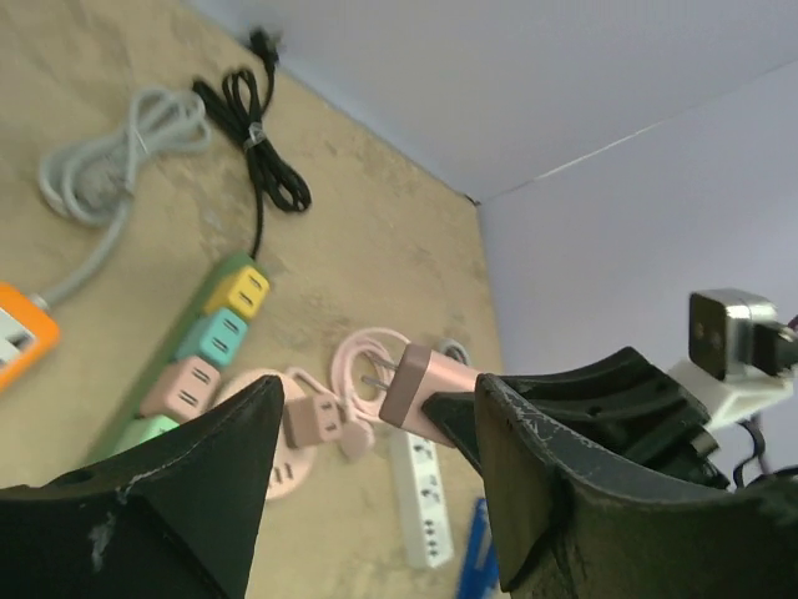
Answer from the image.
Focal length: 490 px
Prompt: Would you agree or disagree that, from the camera's view, the green power strip @ (181,321) is not on the gripper's right? Format: JSON
Response: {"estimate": "agree"}

Prompt: Reading the photo left to right like a line of English text, do you come to the yellow plug @ (242,292) after or before the photo's centre? Format: JSON
Response: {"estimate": "before"}

Prompt: Suppose the yellow plug @ (242,292) gets bumped rightward in the photo. Does that move it toward the centre? Format: JSON
Response: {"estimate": "yes"}

